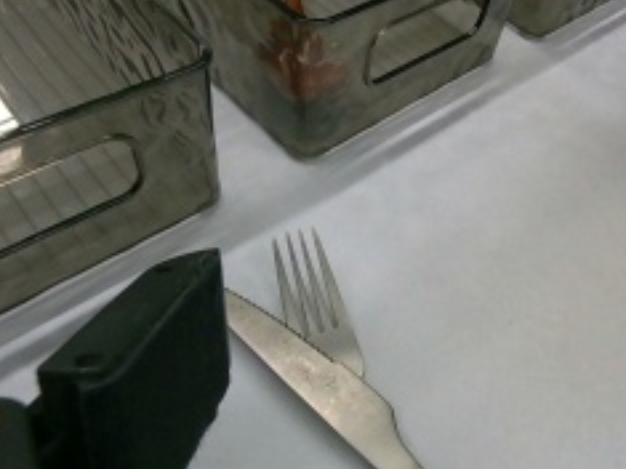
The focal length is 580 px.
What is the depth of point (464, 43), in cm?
30.5
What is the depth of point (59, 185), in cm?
24.3
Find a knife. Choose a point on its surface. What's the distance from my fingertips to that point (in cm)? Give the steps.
Where the fingertips would meet: at (445, 278), depth: about 11.4 cm
Knife: at (331, 390), depth: about 20.8 cm
Forward = object depth - fingertip depth = 20.8 - 11.4 = 9.4 cm
Right of the fingertips: about -3.3 cm
Down from the fingertips: about 4.6 cm
Total distance = sqrt(forward^2 + right^2 + down^2) = sqrt(9.4^2 + (-3.3)^2 + 4.6^2) = 11.0 cm
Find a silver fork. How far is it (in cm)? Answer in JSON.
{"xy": [315, 315], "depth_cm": 23.0}
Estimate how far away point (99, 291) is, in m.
0.220
